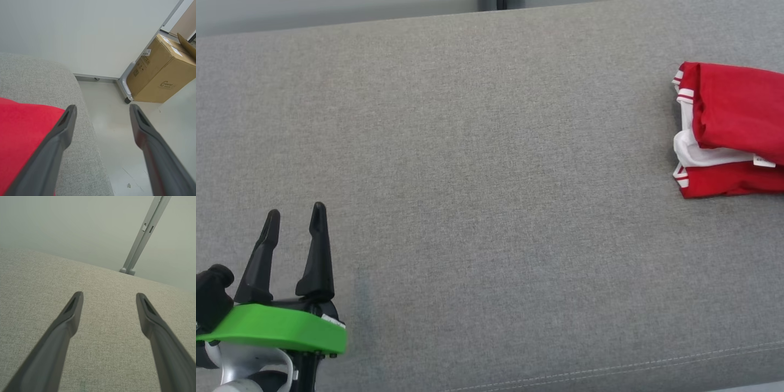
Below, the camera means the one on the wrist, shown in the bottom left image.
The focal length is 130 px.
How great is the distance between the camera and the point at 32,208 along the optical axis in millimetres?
511

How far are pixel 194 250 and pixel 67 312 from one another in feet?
2.622

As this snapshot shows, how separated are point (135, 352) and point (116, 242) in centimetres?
51.8

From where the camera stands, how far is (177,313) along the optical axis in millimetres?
341

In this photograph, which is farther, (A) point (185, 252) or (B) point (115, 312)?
(A) point (185, 252)

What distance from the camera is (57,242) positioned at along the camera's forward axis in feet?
2.004

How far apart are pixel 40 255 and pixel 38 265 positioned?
0.054m

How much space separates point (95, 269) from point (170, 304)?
0.237 metres

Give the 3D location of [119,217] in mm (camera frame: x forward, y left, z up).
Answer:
(536, -90, 319)

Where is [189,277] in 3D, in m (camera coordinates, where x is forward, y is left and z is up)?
(0.765, -0.554, 0.101)

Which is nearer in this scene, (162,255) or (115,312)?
(115,312)

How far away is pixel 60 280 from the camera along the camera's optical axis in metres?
0.311

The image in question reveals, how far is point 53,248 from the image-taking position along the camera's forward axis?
0.632m

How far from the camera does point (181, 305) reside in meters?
0.375

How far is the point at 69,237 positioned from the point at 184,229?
529mm

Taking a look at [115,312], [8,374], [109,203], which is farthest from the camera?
[109,203]

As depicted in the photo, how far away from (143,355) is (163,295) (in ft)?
0.724

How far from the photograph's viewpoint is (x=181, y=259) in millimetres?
684

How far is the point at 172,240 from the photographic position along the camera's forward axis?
2.000 ft

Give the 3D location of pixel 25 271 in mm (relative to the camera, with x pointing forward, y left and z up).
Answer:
(301, 162, 51)

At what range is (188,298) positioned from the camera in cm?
42.8

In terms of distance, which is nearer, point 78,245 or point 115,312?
point 115,312

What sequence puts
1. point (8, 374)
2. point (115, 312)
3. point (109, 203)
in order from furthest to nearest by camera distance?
point (109, 203)
point (115, 312)
point (8, 374)
